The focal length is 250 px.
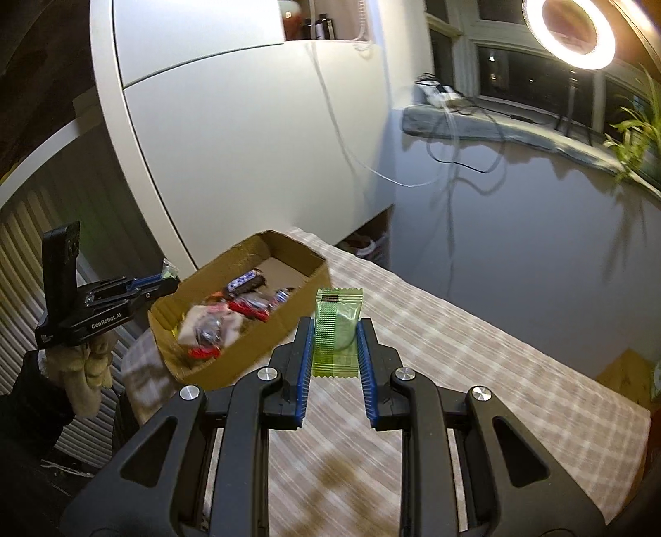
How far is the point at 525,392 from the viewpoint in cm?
20.4

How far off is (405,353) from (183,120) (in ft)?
1.550

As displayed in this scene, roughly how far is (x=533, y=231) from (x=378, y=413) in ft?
2.193

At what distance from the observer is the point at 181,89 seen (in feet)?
0.924

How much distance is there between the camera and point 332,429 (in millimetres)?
230

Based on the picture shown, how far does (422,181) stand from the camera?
694 millimetres

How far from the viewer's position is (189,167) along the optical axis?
1.160 feet

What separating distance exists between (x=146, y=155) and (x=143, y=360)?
0.333 metres

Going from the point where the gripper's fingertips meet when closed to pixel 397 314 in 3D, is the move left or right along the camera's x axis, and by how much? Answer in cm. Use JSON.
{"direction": "right", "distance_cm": 8.9}

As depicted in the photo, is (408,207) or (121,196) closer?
(121,196)

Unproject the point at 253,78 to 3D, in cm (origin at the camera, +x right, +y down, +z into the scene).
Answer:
(-14.1, -32.7, 35.7)

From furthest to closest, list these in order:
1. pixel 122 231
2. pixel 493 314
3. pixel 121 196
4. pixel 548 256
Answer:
pixel 493 314 → pixel 548 256 → pixel 122 231 → pixel 121 196

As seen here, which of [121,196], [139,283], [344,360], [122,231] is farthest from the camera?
[122,231]

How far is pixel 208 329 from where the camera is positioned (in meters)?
0.268

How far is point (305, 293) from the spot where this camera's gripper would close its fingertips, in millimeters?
204

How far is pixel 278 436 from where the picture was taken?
226mm

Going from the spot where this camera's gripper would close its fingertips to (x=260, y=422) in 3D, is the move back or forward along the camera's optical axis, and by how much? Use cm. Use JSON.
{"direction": "back", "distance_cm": 7.4}

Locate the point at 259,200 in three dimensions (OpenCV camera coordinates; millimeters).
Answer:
(-144, -118, 482)

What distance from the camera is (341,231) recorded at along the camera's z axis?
69.6 centimetres

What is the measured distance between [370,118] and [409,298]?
490 millimetres

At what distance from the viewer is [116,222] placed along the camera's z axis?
0.372m

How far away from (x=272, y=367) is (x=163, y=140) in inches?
15.69

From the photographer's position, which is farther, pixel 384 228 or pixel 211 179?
pixel 384 228

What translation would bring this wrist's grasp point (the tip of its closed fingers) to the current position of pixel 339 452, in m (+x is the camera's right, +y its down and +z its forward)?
(0.007, 0.164, 0.079)

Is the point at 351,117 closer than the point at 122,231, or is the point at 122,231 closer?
the point at 122,231

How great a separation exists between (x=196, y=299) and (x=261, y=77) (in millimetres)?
415

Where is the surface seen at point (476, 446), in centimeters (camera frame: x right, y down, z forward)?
(3.8, 4.8, 4.4)
